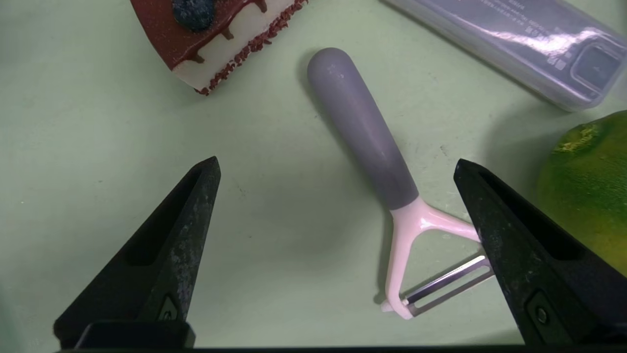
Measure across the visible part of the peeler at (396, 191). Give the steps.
Actual size ≈ 14.5 cm
Edge pixels: (337, 48), (442, 302)
Apparent size = √((442 − 337)² + (302 − 48)²) = 275 px
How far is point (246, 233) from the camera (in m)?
0.176
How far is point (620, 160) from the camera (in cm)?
11.5
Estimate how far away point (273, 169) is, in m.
0.173
